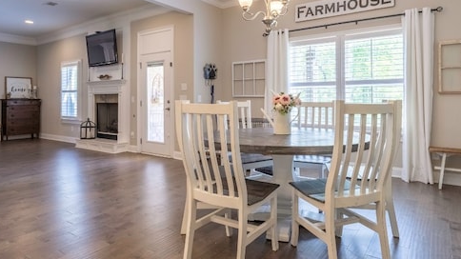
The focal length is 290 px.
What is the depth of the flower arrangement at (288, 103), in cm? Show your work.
Edges: (272, 102), (301, 102)
Actual size ≈ 23.7 cm
Size in the image = 301 - 272 = 29 px
Distance from the camera = focal length · actual size / size in the image = 290 · 23.7 / 29 = 237.0 cm
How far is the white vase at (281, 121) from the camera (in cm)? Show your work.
Edges: (278, 112), (278, 135)
Actual size ≈ 19.1 cm
Size in the image = 135 - 112 = 23 px
Distance from the camera = focal length · actual size / size in the image = 290 · 19.1 / 23 = 240.8 cm
